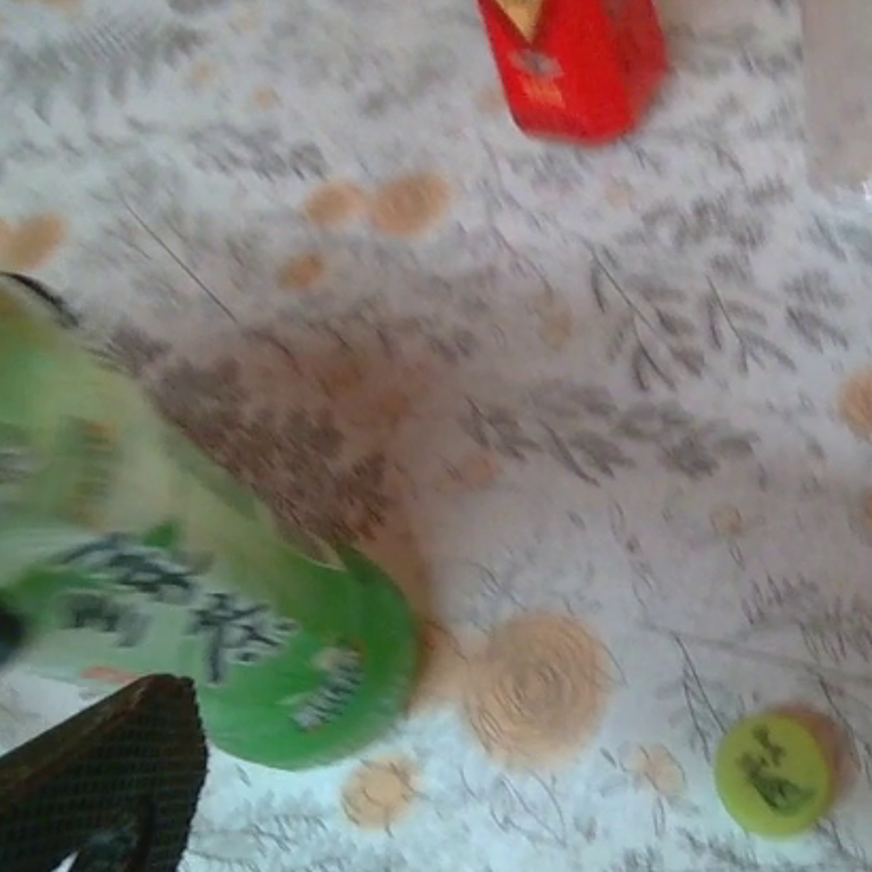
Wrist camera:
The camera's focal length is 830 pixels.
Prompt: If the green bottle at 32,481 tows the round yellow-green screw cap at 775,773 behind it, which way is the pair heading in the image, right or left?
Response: Left.

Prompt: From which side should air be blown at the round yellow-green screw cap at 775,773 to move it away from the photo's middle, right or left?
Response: Left.

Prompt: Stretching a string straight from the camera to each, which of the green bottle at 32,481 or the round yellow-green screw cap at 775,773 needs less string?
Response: The green bottle.

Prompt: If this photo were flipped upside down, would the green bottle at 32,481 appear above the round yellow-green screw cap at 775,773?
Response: No.

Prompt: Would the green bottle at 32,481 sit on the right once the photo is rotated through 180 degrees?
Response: Yes.

